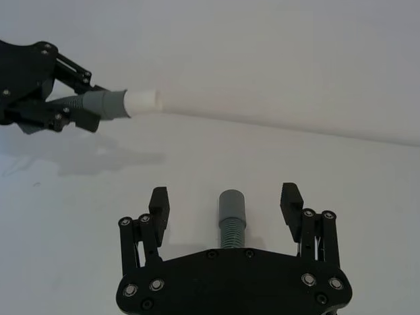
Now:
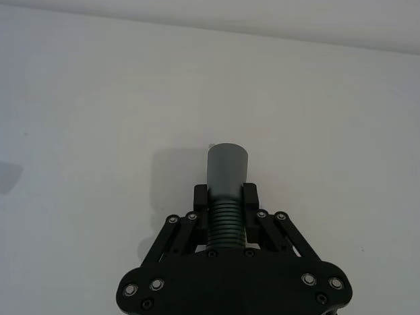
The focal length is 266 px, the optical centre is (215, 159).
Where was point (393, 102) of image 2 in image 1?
[356, 176]
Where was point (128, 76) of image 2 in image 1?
[175, 154]
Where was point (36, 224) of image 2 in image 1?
[116, 245]
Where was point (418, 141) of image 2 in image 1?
[373, 201]
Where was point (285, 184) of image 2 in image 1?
[282, 225]
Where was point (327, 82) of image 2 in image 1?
[311, 162]
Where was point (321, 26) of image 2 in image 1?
[306, 126]
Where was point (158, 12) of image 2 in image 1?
[195, 113]
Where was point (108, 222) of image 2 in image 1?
[164, 245]
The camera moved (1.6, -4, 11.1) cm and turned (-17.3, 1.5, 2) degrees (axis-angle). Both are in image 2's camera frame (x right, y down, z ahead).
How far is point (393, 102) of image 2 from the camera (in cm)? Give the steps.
In image 1: (356, 176)
Lens distortion: small
Without the rotation = (356, 176) rotated by (17.3, -1.5, -2) degrees = (350, 90)
Parallax in x = 350 - 393 = -43 px
Pixels from centre = 350 - 215 = 135 px
Depth = (focal length * move right - pixels from centre * move ahead) / parallax = (266 * 1.6 - 135 * 11.1) / (-43) = (425.6 - 1498.5) / (-43) = -1072.9 / (-43) = 25.0 cm
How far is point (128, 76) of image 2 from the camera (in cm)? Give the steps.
In image 1: (175, 154)
Lens distortion: small
Without the rotation = (175, 154) rotated by (17.3, -1.5, -2) degrees = (164, 72)
Parallax in x = 164 - 128 = 36 px
Pixels from centre = 164 - 215 = -51 px
Depth = (focal length * move right - pixels from centre * move ahead) / parallax = (266 * 1.6 - (-51) * 11.1) / 36 = (425.6 - (-566.1)) / 36 = 991.7 / 36 = 27.5 cm
